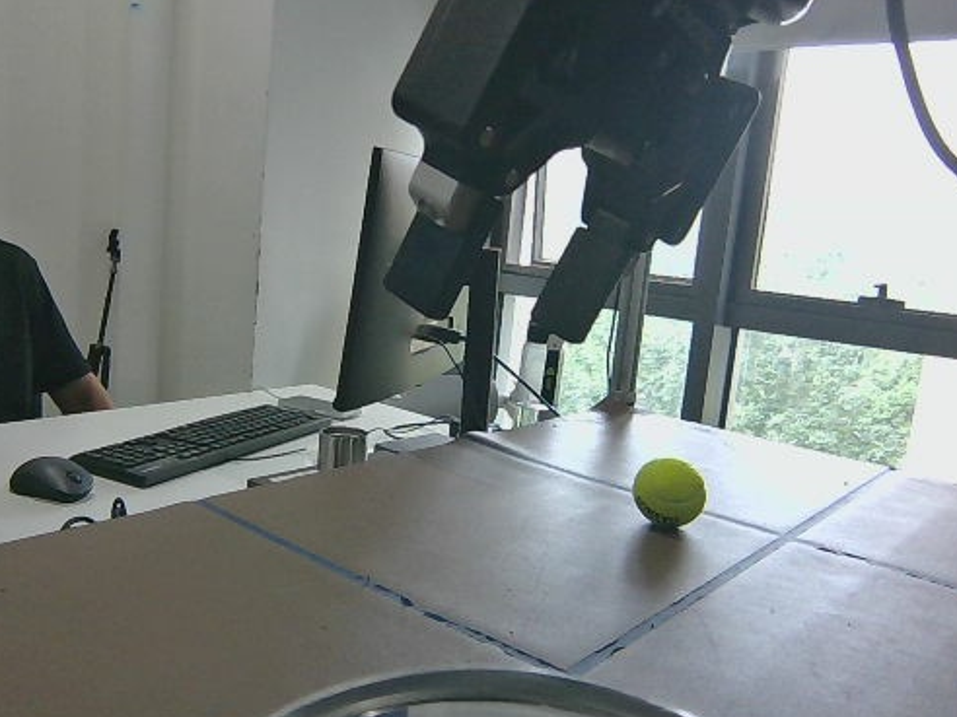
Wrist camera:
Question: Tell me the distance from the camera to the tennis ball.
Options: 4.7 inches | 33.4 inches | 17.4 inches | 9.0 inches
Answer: 33.4 inches

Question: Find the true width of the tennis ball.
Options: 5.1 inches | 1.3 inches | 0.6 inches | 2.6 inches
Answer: 2.6 inches

